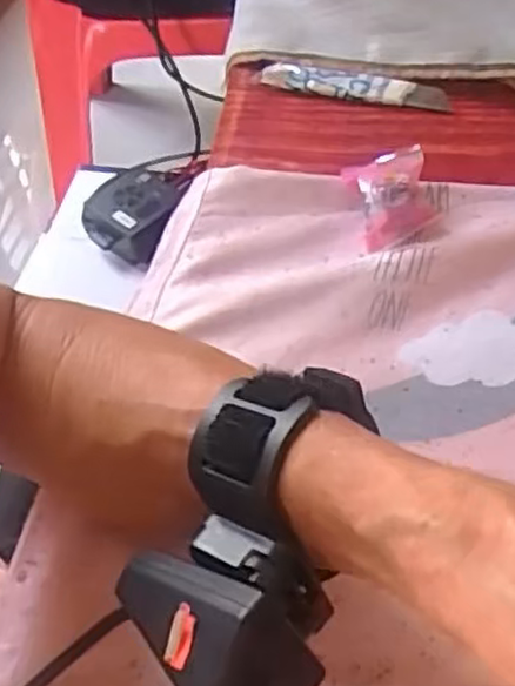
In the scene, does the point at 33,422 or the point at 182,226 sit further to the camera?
the point at 182,226

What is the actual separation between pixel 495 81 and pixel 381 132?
7.6 cm

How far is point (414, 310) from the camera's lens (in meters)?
0.374

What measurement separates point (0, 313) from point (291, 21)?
315 mm

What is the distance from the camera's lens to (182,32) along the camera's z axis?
0.836 meters

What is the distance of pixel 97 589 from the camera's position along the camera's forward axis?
0.320 m

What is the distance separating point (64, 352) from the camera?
0.966 feet

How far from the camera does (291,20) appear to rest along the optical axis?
0.521 meters

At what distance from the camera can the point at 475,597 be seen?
0.166 metres

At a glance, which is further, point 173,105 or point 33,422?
point 173,105

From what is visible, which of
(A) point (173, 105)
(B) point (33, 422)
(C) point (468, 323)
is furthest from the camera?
(A) point (173, 105)

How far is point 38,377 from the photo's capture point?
29.7cm

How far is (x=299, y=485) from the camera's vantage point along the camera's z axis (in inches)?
8.59

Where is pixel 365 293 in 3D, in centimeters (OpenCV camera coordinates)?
(5.1, -2.4, 38.0)

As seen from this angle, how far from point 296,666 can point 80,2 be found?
783mm

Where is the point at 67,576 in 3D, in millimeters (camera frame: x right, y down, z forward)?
(-70, 87, 331)

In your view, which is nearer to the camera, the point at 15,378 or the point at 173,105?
the point at 15,378

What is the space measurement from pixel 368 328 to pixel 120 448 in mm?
142

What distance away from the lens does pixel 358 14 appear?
492 mm

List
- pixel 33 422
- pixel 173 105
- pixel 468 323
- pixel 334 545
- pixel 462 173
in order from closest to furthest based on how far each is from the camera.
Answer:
pixel 334 545 → pixel 33 422 → pixel 468 323 → pixel 462 173 → pixel 173 105

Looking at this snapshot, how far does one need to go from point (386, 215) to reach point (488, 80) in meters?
0.135

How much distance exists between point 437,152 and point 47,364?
25.2 cm

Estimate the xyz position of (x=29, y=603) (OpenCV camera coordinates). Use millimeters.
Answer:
(-84, 98, 337)
